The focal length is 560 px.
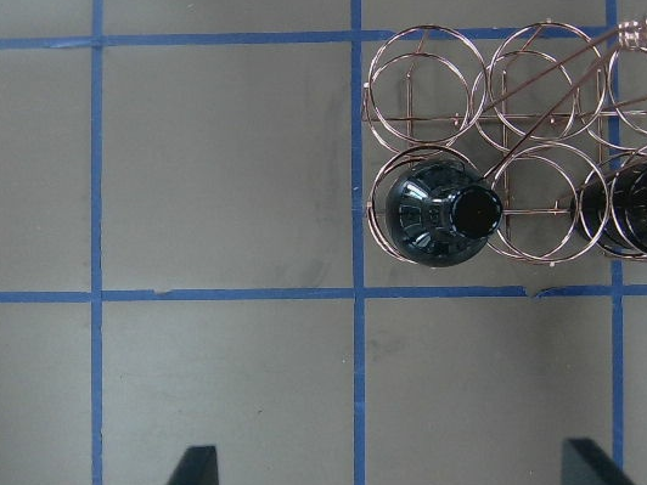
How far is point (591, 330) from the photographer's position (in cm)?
50.7

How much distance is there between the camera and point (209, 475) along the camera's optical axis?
0.135 meters

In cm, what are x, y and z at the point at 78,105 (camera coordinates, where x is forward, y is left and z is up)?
(53.7, 22.9, 12.9)

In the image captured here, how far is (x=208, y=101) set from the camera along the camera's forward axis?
530 millimetres

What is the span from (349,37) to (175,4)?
166mm

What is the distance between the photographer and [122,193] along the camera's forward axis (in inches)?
21.04

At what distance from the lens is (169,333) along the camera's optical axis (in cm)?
53.1

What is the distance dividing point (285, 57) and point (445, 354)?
313mm

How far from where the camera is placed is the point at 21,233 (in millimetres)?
540

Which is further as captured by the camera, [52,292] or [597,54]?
[52,292]

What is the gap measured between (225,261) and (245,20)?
22.6cm

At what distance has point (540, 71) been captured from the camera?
51.1 centimetres

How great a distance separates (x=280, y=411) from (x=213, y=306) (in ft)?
0.379

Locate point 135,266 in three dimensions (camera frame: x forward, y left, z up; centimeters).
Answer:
(53.4, 17.5, -2.3)

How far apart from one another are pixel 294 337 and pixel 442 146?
0.716 feet

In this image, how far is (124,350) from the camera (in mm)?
534

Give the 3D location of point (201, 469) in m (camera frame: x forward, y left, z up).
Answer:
(0.130, 0.028, -0.052)

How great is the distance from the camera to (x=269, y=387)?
52.6 centimetres

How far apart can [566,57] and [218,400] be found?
1.483 feet
